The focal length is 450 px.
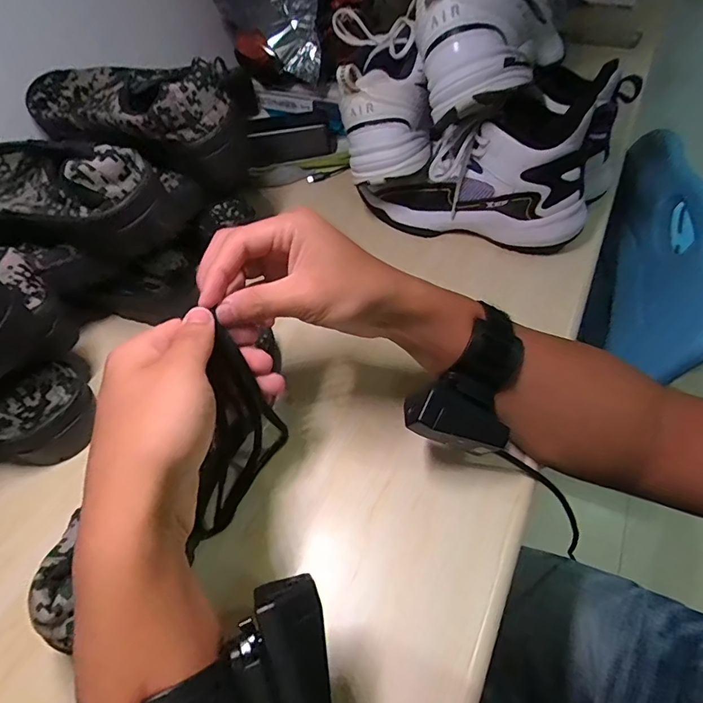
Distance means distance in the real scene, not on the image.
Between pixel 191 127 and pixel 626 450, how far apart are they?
425 millimetres

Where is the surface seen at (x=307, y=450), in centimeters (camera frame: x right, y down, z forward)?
(-3.6, 8.0, 36.3)

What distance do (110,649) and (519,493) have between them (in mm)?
270

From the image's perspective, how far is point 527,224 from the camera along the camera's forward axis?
1.551 ft

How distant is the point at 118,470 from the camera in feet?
0.60

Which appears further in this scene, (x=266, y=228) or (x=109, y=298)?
(x=109, y=298)

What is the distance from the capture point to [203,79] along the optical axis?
1.251 ft

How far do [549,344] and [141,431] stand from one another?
0.878ft

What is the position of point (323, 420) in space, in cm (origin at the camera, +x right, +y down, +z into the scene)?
(-2.4, 5.8, 37.9)

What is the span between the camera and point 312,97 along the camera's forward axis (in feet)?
2.27

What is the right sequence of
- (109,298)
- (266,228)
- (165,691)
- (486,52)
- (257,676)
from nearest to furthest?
(165,691)
(257,676)
(266,228)
(486,52)
(109,298)

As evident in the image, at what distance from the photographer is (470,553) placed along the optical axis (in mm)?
310

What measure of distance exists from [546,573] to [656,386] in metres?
0.28

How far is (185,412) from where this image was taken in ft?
0.65

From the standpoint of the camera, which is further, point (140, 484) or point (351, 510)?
point (351, 510)

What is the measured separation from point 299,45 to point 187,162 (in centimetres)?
32.8

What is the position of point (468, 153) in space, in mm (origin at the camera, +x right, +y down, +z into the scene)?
(120, -204, 461)

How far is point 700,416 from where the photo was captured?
29.5 cm

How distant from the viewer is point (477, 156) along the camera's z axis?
1.494ft

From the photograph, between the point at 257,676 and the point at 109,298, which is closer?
the point at 257,676

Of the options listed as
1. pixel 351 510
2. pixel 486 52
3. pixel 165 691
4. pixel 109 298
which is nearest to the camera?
pixel 165 691

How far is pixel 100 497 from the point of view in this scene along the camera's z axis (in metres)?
0.18

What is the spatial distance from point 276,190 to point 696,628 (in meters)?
0.68
